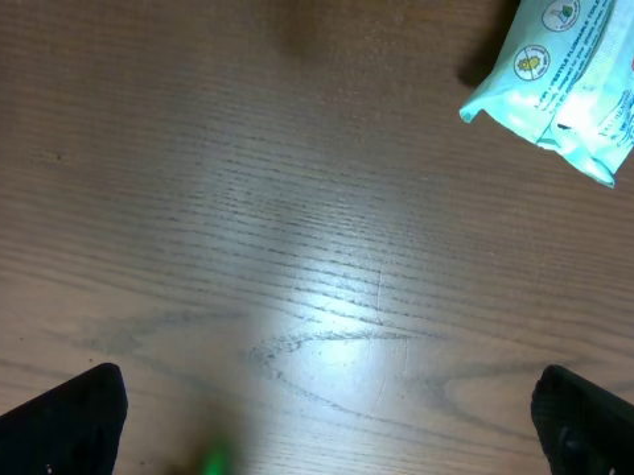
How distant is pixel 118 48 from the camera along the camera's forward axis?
0.651 ft

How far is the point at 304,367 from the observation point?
0.277 m

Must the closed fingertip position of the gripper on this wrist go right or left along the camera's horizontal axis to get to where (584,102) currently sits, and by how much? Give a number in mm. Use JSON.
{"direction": "right", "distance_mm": 106}

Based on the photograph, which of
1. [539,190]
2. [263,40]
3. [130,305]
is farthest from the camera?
[130,305]

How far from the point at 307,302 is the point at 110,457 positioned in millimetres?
163

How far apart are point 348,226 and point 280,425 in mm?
159

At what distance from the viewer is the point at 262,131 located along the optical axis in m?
0.212

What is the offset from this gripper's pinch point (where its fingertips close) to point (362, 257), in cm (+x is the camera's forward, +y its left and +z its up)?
(14.5, -2.5, 2.2)

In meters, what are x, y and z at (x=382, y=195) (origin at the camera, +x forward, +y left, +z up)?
(0.224, -0.034, 0.022)

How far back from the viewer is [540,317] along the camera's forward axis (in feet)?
0.828

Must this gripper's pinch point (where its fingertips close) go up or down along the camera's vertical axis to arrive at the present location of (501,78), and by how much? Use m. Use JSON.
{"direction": "up", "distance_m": 0.098}

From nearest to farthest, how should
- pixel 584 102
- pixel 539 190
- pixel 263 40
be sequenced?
pixel 584 102 < pixel 263 40 < pixel 539 190

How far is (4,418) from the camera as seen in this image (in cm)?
7.1

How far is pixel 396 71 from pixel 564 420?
0.531ft

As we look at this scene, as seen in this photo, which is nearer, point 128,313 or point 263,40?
point 263,40

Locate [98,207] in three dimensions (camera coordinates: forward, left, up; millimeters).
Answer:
(234, 119, 16)

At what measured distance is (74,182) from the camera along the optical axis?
22.8cm

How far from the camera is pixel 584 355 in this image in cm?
26.3

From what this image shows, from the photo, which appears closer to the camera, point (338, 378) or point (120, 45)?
point (120, 45)

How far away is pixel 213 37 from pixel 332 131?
69 mm

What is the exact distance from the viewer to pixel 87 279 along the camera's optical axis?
10.01 inches

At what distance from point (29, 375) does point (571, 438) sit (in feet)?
1.069

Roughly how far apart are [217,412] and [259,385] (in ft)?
0.133

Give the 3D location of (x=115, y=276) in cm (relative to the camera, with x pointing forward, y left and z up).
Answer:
(25.3, 11.8, -2.3)

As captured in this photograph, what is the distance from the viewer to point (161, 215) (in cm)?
23.5

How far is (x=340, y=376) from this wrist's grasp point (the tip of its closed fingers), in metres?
0.193

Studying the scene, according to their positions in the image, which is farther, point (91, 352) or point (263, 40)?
point (91, 352)
